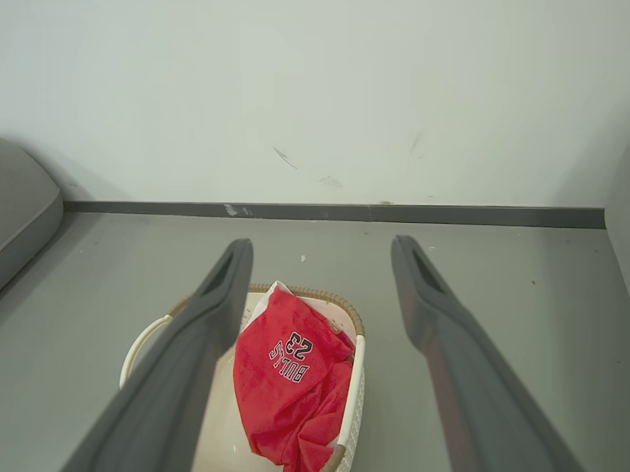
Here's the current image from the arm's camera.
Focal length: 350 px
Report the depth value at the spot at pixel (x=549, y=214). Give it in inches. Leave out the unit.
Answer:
23.5
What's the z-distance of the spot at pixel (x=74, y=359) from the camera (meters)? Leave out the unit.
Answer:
0.657
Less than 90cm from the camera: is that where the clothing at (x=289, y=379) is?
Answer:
Yes
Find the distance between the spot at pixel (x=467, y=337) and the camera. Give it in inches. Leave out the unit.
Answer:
2.8
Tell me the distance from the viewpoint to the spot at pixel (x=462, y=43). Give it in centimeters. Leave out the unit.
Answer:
43.9
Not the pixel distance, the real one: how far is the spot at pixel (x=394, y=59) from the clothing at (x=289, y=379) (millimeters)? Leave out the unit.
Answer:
450
